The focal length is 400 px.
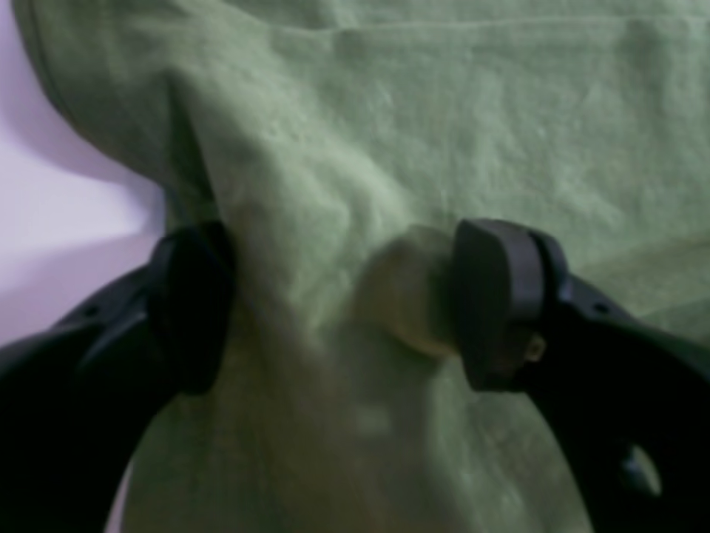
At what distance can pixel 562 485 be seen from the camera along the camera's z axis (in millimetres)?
104

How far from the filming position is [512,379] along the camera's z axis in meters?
0.085

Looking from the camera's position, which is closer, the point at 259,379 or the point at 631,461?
the point at 631,461

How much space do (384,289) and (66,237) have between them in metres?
0.105

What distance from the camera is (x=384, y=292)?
10.7cm

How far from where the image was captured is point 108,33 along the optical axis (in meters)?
0.110

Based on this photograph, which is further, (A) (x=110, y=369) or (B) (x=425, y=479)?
(B) (x=425, y=479)

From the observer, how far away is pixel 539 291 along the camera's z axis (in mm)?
76

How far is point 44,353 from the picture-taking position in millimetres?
60

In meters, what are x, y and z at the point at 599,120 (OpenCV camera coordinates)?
(0.075, -0.045, 0.123)

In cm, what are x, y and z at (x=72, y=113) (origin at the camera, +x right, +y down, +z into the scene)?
(-8.0, -4.3, 11.3)

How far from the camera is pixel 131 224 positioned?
12.6 centimetres

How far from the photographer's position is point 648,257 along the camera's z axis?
4.67 inches

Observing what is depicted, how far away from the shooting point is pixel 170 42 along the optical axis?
0.108 metres

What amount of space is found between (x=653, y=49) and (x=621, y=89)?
0.054 ft

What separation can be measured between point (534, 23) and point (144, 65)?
0.374ft

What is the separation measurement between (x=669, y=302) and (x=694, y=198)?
3.6 cm

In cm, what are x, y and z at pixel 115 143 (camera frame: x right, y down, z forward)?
(-6.8, -3.5, 11.4)

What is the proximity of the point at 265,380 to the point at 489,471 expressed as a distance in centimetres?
6.5

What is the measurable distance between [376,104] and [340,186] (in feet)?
0.094

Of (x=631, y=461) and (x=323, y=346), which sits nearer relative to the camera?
(x=631, y=461)
